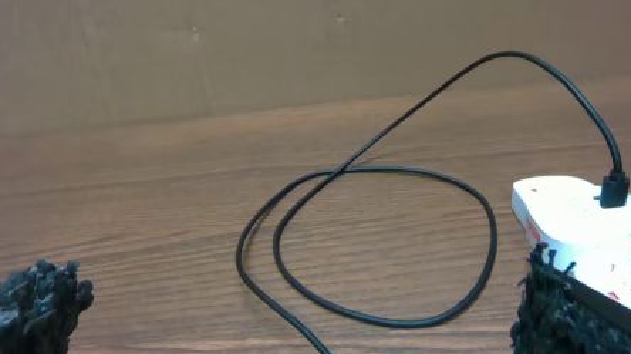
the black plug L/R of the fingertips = Right.
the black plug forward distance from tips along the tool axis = 16.7 centimeters.
